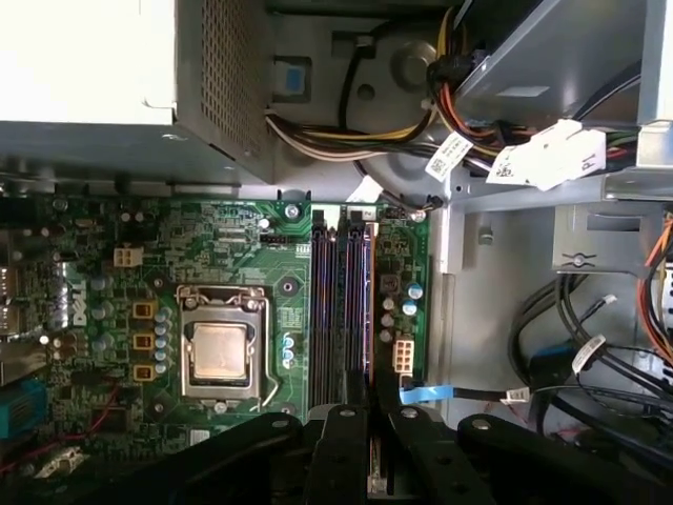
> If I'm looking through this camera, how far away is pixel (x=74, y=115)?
About 9.4 cm
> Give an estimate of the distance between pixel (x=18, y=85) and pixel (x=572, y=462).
About 14.7 cm
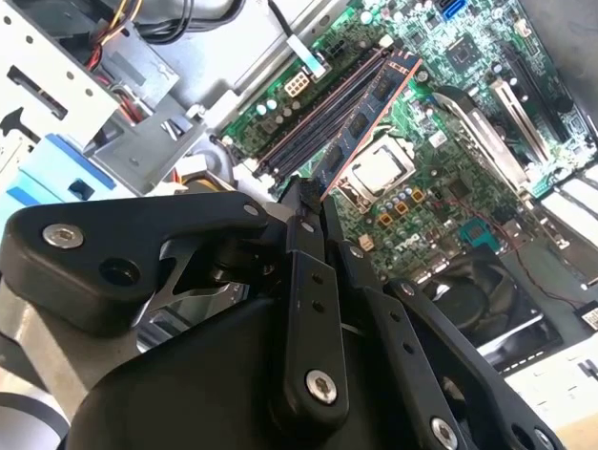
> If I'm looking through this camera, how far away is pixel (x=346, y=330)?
About 9.3 cm
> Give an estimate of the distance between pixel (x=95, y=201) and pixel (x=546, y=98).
About 35.2 cm
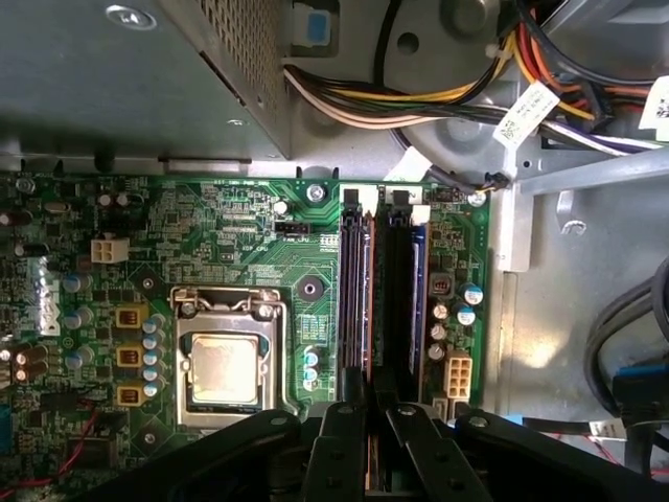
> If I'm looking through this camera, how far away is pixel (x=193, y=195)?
About 18.7 cm
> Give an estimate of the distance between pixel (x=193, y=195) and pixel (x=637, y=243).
About 21.6 cm
